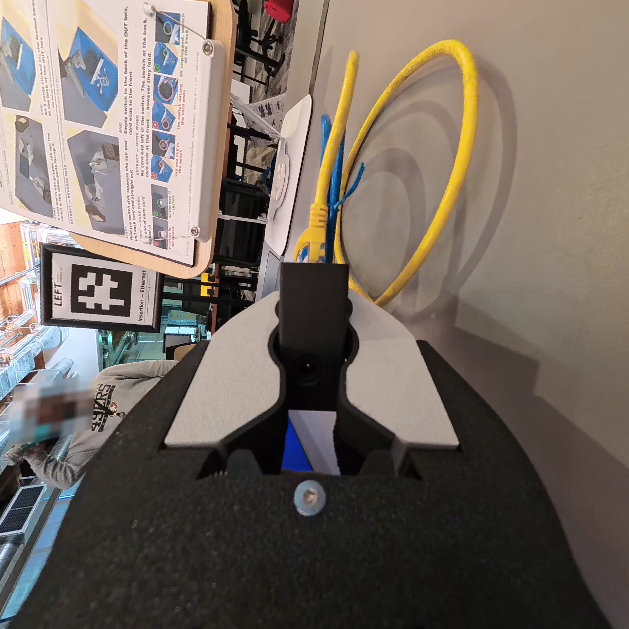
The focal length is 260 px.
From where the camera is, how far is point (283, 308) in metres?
0.090

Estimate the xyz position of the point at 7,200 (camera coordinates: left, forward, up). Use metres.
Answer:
(0.486, 0.417, 0.179)

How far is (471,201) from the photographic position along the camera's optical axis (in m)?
0.134

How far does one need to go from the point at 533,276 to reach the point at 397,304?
7.9 centimetres

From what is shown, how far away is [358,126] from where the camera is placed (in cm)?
24.1

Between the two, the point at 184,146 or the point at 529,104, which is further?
the point at 184,146

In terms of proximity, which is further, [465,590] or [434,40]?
[434,40]

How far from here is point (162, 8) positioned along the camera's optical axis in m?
0.286

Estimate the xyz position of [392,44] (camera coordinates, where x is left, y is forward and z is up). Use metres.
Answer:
(-0.060, 0.203, 0.208)

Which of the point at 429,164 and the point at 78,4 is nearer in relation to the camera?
the point at 429,164

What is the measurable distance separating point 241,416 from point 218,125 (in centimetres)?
36.4

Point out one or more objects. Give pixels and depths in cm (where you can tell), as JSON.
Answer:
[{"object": "yellow ethernet cord", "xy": [456, 163]}, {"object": "framed marker sign", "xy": [98, 293], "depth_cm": 82.0}, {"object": "blue cord", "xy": [335, 177]}, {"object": "person", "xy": [112, 398], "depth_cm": 156.2}, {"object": "black switch", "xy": [314, 306], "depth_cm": 9.0}, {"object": "instruction board", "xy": [112, 112], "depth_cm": 32.8}]

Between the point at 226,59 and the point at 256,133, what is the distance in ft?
5.104

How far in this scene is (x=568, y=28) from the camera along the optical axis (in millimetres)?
102

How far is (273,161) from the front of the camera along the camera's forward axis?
2.294m

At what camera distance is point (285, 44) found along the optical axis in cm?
329.2

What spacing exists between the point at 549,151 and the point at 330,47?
0.337m

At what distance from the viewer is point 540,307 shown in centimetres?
10.4
